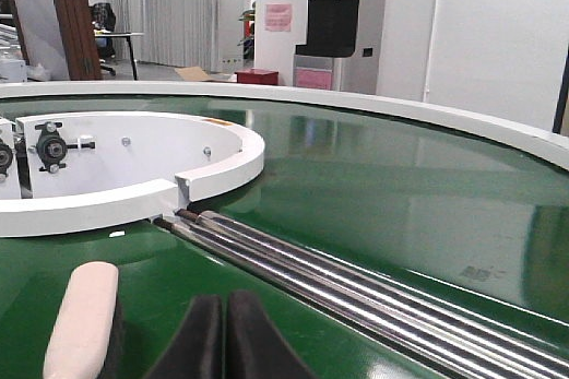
How far must the end effector travel sideways and vertically to aim directly at the broom at 72,357?
=> Left: 8.6 cm, then down: 13.3 cm
how far till the fingertips are even with the broom at 72,357
=> About 16.5 cm
